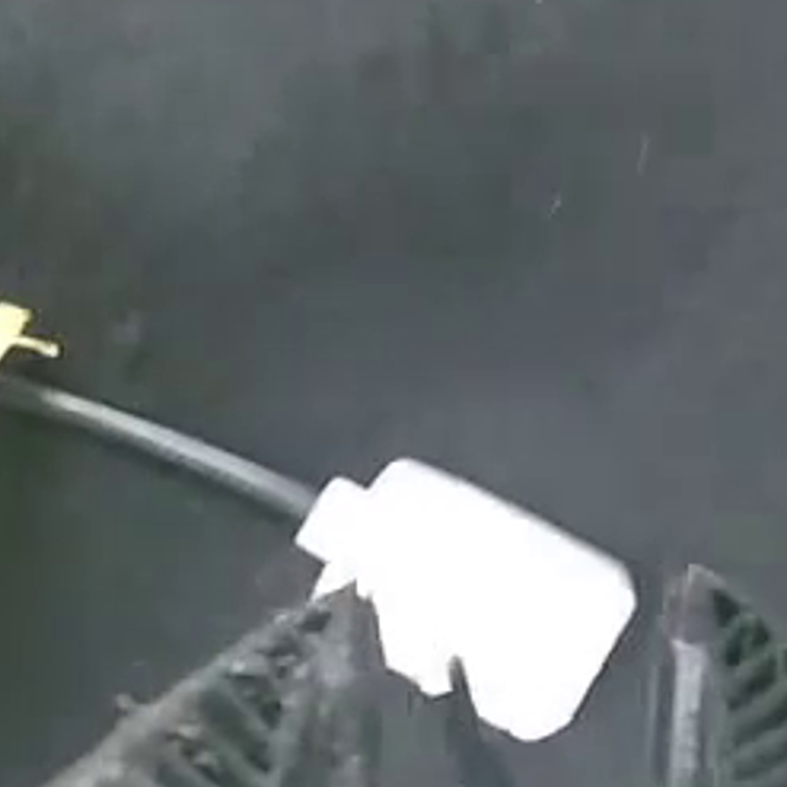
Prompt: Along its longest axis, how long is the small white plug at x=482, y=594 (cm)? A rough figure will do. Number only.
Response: 6

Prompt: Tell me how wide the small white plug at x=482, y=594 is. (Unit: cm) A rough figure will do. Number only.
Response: 4

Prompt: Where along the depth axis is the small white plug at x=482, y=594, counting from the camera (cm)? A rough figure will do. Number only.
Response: 26

